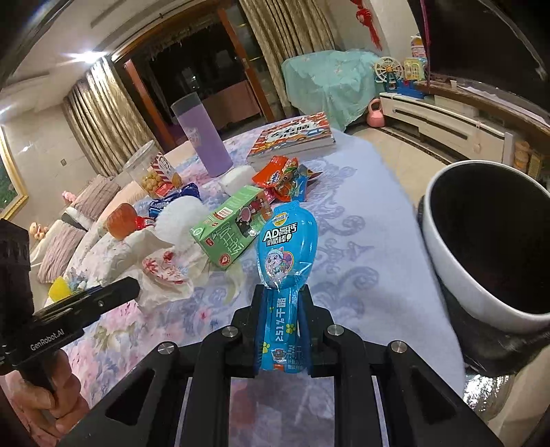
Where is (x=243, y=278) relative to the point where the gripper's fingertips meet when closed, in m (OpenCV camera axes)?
(-0.036, 0.004, 0.069)

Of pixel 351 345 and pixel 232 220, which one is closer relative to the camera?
pixel 351 345

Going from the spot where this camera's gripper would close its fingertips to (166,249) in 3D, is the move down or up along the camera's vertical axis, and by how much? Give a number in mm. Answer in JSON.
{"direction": "up", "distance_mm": 26}

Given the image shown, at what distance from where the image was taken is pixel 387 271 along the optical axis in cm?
14.3

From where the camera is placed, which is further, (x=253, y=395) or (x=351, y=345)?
(x=253, y=395)

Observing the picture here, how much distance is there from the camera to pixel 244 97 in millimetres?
3024

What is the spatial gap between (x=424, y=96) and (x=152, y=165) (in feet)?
5.180

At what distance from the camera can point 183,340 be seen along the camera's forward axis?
0.556 ft

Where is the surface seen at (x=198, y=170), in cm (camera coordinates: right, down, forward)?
(-22.2, -18.1, 53.5)

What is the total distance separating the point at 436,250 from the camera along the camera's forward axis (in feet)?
0.410

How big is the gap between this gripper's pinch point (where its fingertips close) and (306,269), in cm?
2.9

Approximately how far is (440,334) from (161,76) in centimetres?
403.8

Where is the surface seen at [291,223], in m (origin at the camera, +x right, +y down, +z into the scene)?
(0.007, -0.007, 0.123)

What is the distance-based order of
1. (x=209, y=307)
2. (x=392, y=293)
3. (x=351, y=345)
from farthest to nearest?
(x=209, y=307) → (x=392, y=293) → (x=351, y=345)

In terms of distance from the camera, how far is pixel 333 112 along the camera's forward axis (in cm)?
145.2

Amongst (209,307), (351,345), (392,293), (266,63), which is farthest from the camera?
(266,63)

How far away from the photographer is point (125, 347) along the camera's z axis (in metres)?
0.184

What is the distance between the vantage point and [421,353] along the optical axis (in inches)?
3.73

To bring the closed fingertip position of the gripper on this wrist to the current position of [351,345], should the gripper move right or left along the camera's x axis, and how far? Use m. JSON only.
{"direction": "right", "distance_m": 0.025}

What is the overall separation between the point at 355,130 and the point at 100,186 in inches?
109.28

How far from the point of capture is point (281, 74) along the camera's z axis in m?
1.918

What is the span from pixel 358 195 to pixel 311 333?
182 mm

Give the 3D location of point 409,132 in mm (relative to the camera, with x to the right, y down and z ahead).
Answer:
(990, -795, 1253)

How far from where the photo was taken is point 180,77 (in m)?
2.456

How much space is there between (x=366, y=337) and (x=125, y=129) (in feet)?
9.759

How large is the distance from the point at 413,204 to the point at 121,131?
9.795ft

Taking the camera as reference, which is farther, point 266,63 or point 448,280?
point 266,63
